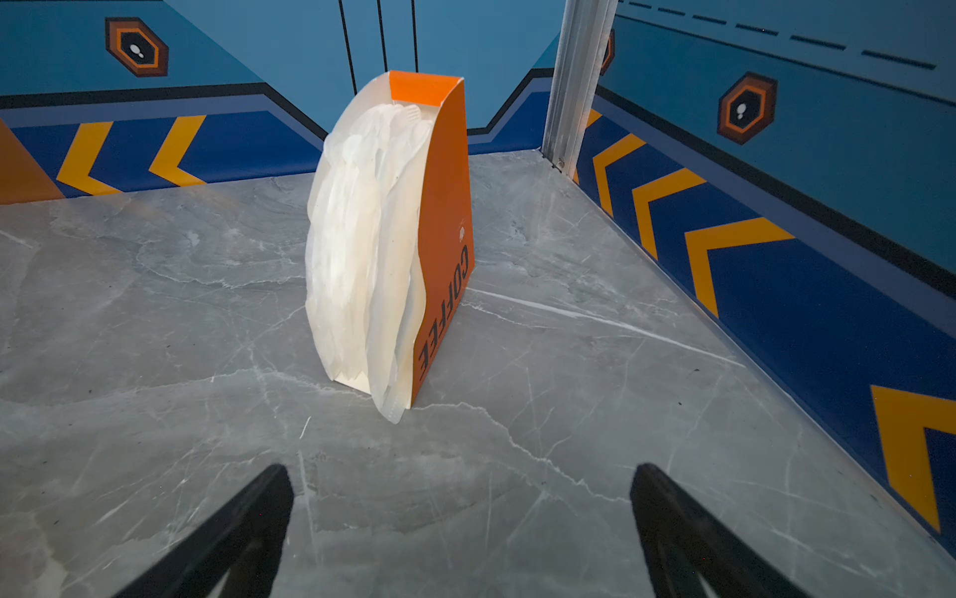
How far to the left or right of where the gripper is pointing is the orange holder near 444,233, in centimeters? Count right as positive.
-1.0
Estimate how much forward motion is left before the fingertips draw even with the orange holder near 444,233. (in centimeters)
12.7
Relative to the claw's center line in the wrist camera, how far up or down is the orange holder near 444,233, in centimeters? Positive means up.
2.6
